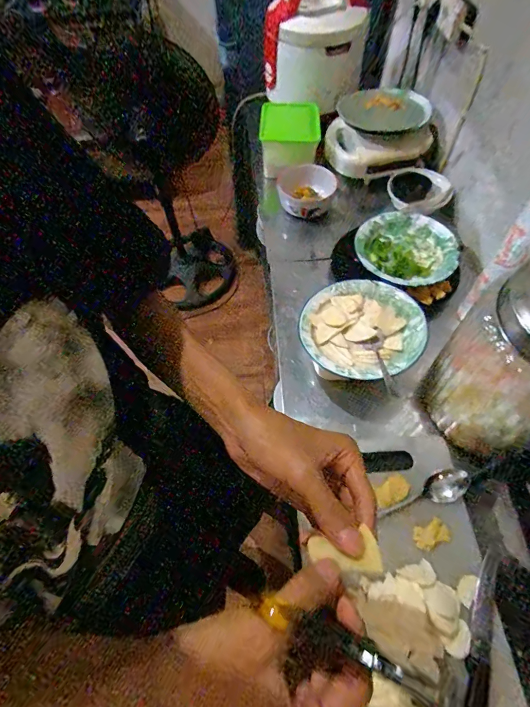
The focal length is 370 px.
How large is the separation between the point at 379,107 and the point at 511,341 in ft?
2.708

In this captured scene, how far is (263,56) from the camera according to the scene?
1016 mm

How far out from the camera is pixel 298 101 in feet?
3.278

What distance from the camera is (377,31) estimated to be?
1.101 meters

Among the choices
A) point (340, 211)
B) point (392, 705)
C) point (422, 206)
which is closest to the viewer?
point (392, 705)

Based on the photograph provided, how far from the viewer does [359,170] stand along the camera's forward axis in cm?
95.9

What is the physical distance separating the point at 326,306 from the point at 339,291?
0.156ft

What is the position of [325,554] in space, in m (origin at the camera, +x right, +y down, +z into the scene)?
(0.039, 0.129, 0.236)

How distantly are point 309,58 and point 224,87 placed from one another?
30.3 cm

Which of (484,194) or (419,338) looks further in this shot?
(484,194)

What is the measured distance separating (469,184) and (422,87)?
13.07 inches

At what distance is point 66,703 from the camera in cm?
24.2

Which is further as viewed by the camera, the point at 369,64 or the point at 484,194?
the point at 369,64

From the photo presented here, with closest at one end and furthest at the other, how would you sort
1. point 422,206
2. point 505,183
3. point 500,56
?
point 500,56 < point 505,183 < point 422,206

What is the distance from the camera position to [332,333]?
0.661 meters

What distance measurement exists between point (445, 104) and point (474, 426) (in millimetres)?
806

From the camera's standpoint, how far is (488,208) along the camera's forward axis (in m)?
0.833

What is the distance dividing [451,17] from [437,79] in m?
0.125

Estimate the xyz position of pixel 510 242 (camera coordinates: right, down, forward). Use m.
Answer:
(0.402, -0.181, 0.601)

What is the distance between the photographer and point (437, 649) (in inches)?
18.06

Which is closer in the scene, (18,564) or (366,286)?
(18,564)

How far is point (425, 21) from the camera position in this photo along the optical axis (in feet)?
2.907

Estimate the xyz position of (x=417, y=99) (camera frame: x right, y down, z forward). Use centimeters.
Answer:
(39.4, -65.4, 94.5)
